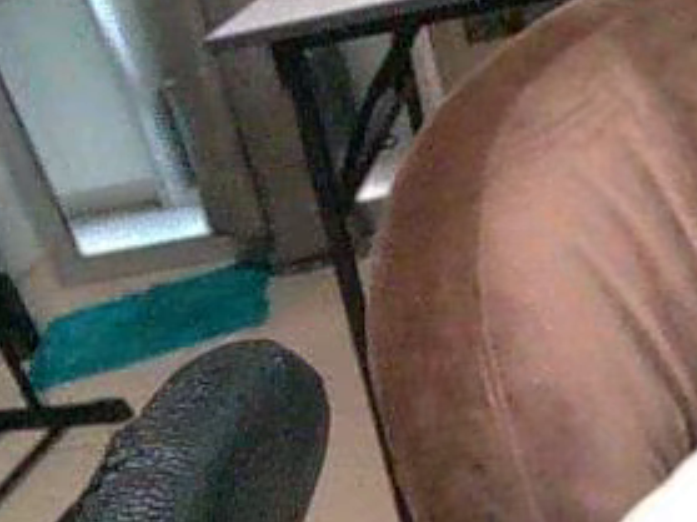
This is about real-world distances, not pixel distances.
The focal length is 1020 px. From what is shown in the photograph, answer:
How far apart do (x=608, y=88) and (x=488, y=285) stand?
0.215 m

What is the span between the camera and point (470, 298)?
25.63 inches

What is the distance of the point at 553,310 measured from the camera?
67.0 cm

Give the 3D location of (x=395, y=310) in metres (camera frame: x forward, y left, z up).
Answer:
(0.668, -0.032, -0.033)

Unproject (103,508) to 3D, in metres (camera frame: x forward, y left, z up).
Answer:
(0.070, 0.016, -0.017)

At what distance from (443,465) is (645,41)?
380mm

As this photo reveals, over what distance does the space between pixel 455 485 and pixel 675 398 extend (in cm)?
21.6

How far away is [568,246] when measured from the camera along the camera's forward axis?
69.9 cm

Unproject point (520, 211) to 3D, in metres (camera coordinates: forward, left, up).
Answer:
(0.693, -0.118, 0.033)

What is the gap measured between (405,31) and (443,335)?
0.536 meters

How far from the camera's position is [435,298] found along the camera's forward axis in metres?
0.658

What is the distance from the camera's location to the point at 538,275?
674 mm

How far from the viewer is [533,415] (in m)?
0.635

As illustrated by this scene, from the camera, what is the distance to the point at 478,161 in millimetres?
717

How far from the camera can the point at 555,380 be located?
25.57 inches

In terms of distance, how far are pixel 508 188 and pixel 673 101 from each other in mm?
174

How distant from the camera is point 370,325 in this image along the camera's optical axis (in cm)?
67.7
